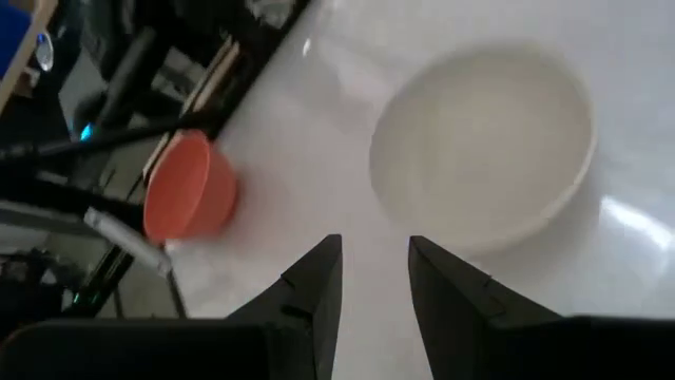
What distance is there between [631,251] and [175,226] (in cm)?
50.6

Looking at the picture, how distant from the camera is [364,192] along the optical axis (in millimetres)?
377

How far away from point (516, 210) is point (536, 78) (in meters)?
0.10

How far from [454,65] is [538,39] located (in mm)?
98

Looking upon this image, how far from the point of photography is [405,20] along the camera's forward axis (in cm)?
41.3

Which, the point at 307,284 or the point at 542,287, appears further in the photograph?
the point at 542,287

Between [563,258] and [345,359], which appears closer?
[563,258]

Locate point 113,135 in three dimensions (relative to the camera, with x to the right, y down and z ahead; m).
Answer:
(-0.373, -0.090, 0.545)

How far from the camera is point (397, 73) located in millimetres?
396

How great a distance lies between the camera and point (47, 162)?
497 mm

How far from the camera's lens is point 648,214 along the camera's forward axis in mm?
213

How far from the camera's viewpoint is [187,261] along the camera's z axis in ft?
1.85

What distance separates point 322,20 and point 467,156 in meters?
0.37

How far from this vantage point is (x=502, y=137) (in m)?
0.28

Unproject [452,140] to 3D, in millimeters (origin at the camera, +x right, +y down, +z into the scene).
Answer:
(96, -44, 298)

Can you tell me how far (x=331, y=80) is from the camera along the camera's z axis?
47.4 cm

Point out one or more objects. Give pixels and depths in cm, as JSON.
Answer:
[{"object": "cream bowl", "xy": [485, 148], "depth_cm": 28.6}]
